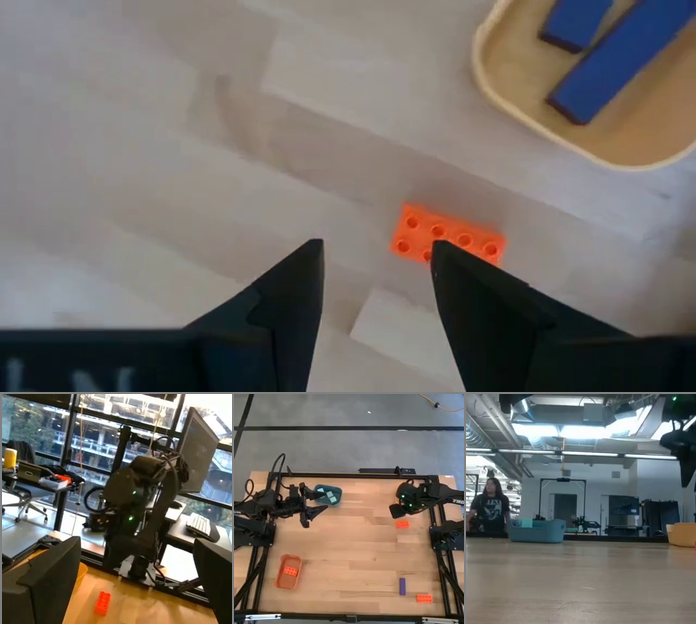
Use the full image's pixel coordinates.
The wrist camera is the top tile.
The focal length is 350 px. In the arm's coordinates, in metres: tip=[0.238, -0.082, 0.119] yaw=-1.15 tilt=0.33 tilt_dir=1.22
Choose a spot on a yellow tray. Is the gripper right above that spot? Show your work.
Yellow tray: pixel (562, 123)
Going straight down, the gripper lands at: (408, 196)
Error right in the image ≈ 0.090 m
Error up in the image ≈ 0.046 m
Image right, in the arm's axes = (cos(yaw), sin(yaw)) = (cos(-1.15), sin(-1.15)) = (0.408, -0.913)
Image up, in the arm's axes = (-sin(yaw), cos(yaw)) = (0.913, 0.408)
Move = error right × image right + error up × image up = 0.090 × (0.408, -0.913) + 0.046 × (0.913, 0.408) = (0.079, -0.063) m
Goal = tip + move = (0.238, -0.082) + (0.079, -0.063) = (0.317, -0.145) m
Length of the move = √(0.079² + (-0.063)²) = 0.101 m
Lined up (within 0.02 m)? 0.101 ≥ 0.02, so no
